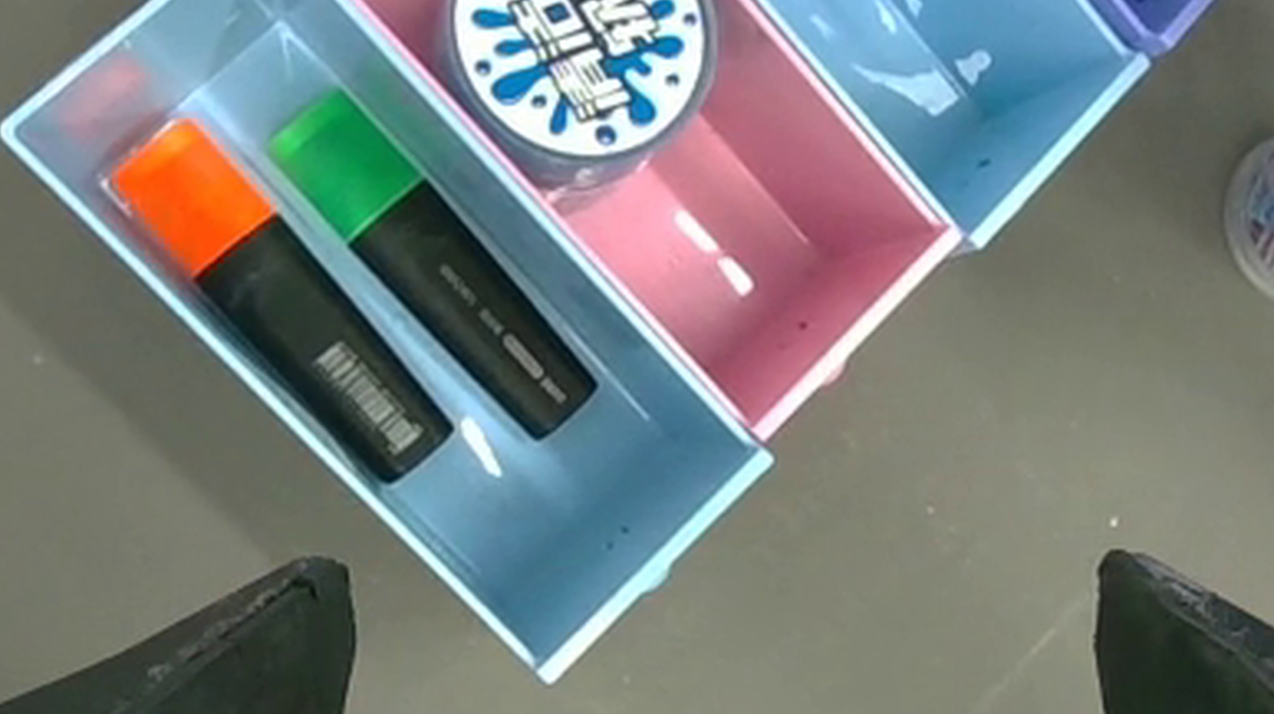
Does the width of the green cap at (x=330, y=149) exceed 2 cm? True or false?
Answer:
true
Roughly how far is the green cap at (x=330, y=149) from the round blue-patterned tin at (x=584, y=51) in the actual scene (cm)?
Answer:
7.8 cm
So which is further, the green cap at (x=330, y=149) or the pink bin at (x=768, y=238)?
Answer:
the pink bin
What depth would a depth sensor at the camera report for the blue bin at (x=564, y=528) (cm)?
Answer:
36.2 cm
